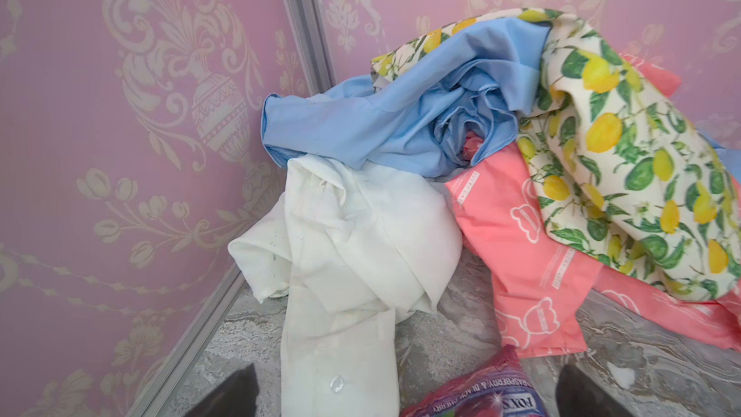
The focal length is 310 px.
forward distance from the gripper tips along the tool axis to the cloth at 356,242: 7.5 in
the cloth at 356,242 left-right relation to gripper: left
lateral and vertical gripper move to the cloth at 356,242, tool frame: 1.8 in to the left, then 2.9 in down
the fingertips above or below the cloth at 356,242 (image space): below
